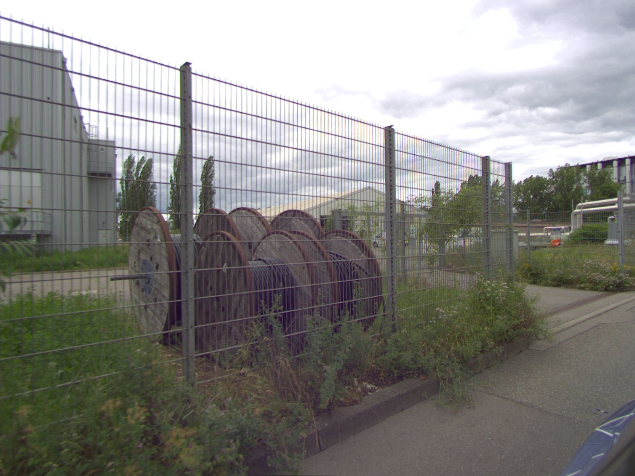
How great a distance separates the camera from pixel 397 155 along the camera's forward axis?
464cm

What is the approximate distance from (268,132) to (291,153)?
0.27 meters

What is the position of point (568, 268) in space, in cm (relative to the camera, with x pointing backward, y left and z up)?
(-1184, -720, -83)

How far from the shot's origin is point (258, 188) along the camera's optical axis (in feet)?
10.6

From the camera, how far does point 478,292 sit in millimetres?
5762

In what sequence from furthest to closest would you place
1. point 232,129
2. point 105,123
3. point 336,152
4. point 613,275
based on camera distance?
point 613,275
point 336,152
point 232,129
point 105,123

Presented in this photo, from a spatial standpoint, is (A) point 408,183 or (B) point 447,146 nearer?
(A) point 408,183

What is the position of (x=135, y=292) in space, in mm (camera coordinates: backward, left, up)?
(-5659, 2685, -781)

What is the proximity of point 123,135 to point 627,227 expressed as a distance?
516 inches

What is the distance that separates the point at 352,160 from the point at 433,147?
1597 mm

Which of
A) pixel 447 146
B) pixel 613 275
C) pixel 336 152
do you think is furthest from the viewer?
pixel 613 275

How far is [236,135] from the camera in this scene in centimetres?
300

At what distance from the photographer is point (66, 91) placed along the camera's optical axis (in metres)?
2.22

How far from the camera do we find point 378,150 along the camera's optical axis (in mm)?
4316

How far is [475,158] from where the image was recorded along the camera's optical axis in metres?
5.96

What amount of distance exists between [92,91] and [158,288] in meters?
3.04

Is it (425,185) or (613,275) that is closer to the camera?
(425,185)

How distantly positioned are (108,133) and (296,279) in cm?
251

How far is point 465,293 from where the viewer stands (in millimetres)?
6931

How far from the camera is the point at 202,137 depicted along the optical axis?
2.76 meters

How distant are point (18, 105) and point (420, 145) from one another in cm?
413

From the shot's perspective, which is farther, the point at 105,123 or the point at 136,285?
the point at 136,285

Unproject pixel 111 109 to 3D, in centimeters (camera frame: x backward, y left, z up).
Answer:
(-237, 128, 77)
